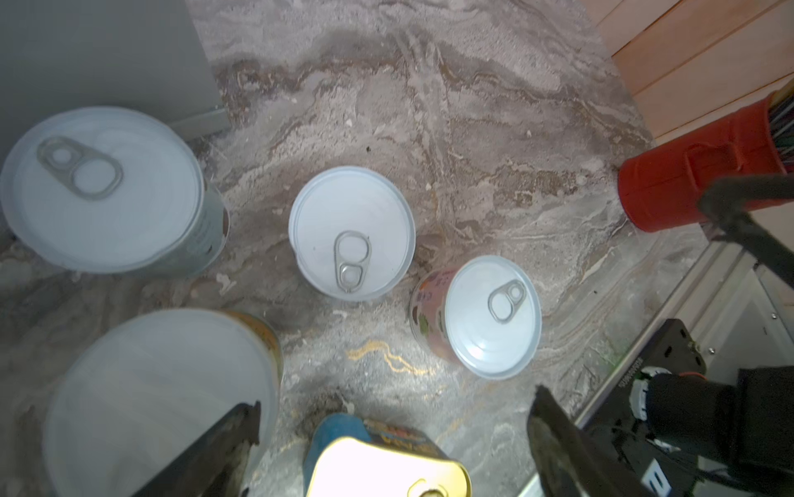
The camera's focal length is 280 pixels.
(1) Estimate how far the can @ (x=475, y=318) sits to the left or right of the gripper tips. (in cm)
Solution: 5.8 cm to the right
(2) Say the depth of the can @ (x=475, y=318). (in cm)
Solution: approx. 18.2 cm
